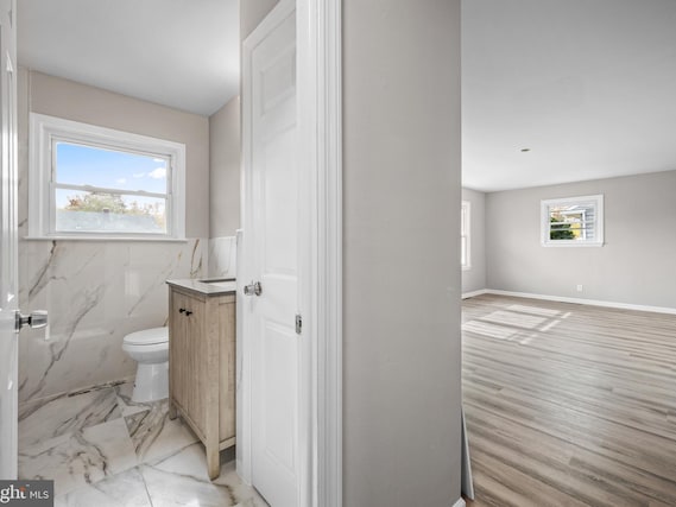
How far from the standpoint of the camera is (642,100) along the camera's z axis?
292 centimetres

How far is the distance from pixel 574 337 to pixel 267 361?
4217mm

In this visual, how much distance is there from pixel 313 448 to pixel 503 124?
3.84 meters

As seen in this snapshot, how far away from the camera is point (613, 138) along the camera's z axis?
391 centimetres

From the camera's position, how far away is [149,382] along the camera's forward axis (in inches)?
98.4

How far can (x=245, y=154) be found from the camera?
1.67 metres

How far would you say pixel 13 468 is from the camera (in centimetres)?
101

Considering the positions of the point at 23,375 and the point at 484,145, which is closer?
the point at 23,375

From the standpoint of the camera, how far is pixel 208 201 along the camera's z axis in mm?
3347

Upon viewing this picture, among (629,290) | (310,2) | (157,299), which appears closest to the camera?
(310,2)

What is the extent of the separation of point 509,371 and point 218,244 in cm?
300

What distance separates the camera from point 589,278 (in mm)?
6225

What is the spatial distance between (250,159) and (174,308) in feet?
3.58

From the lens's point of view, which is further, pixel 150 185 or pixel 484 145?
pixel 484 145

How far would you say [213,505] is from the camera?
1487mm

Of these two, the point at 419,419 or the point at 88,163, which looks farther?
the point at 88,163

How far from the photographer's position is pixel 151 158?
312 cm

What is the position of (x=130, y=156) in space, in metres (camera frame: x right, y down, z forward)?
(-1.86, -0.87, 3.02)

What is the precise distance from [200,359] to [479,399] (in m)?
2.02

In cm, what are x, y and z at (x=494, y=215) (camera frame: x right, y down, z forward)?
(376, -91, 765)

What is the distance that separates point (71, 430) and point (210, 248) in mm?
1713

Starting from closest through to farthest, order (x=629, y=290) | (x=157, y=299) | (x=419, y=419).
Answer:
(x=419, y=419), (x=157, y=299), (x=629, y=290)

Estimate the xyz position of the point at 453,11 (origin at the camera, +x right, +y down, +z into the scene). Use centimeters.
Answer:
(46, -95, 127)
